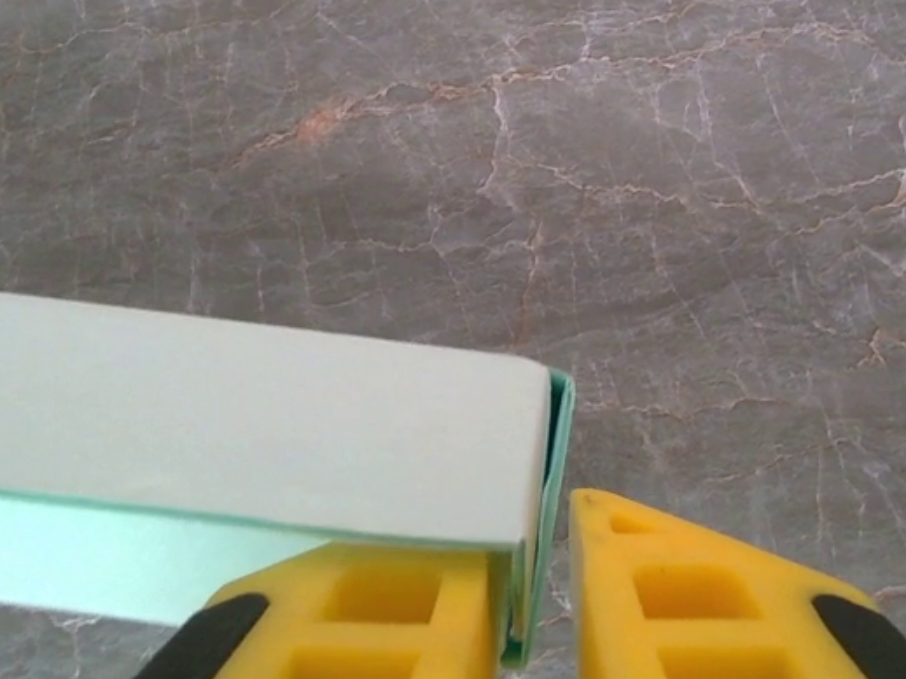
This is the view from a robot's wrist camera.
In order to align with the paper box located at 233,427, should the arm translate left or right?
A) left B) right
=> A
